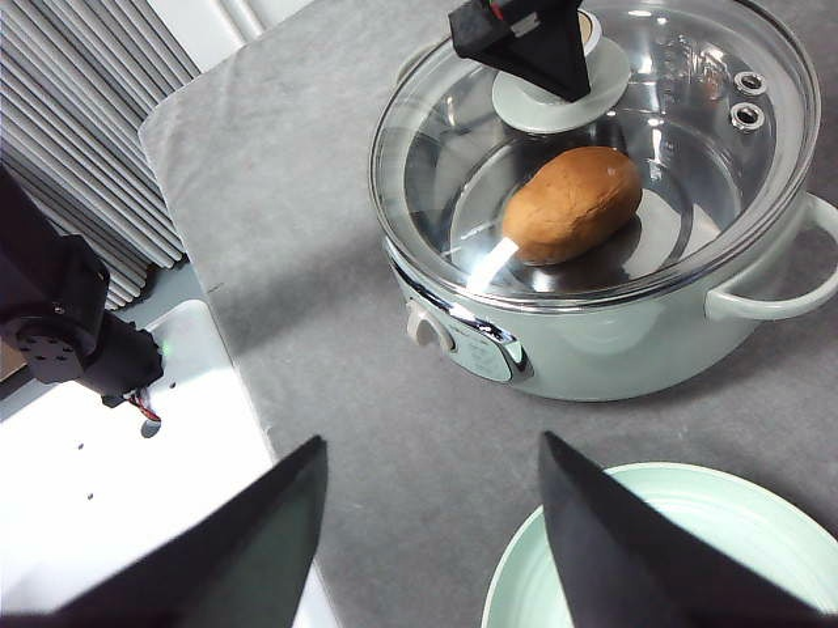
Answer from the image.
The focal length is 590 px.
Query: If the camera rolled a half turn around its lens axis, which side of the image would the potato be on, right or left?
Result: left
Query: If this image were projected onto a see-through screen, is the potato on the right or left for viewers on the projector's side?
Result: right
